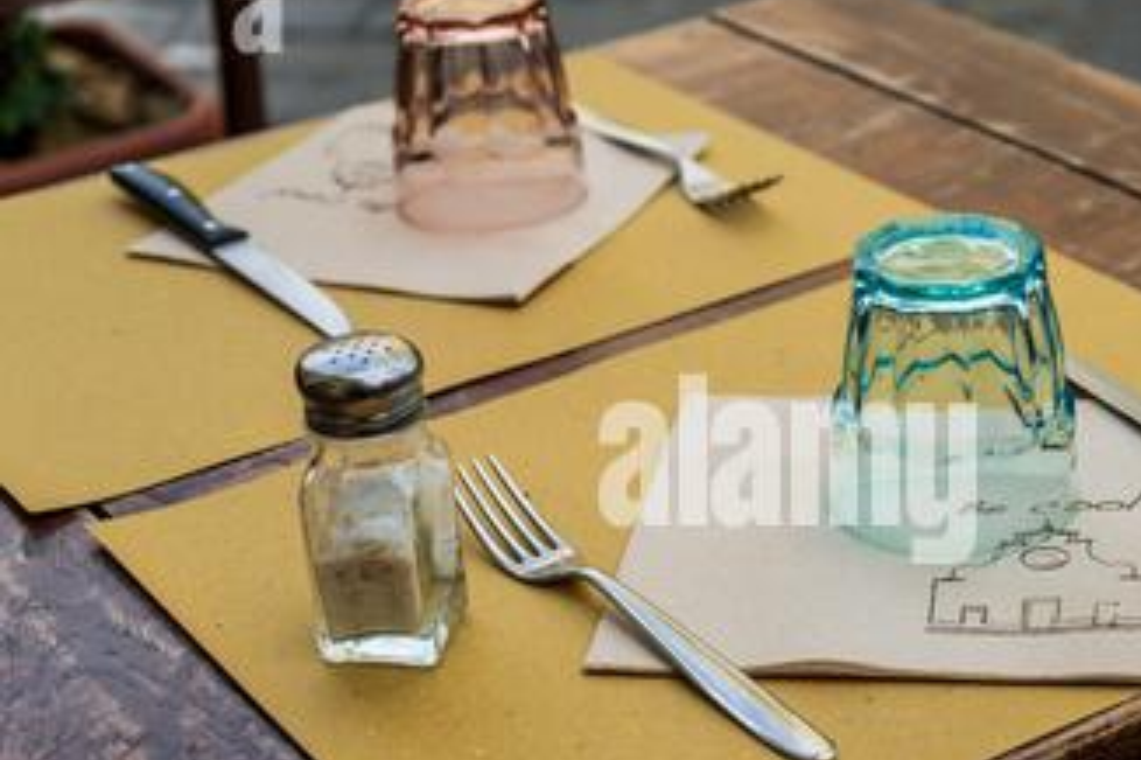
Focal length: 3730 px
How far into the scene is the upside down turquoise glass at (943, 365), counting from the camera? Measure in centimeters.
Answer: 109 cm, roughly.
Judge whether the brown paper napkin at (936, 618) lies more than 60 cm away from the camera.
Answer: yes
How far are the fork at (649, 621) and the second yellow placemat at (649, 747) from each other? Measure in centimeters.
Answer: That's roughly 6 cm.
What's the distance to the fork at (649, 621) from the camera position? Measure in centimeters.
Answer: I'd estimate 108 cm.
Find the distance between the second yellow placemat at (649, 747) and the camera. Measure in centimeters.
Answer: It's about 103 cm away.
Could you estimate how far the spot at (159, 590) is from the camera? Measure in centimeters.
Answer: Around 111 cm.
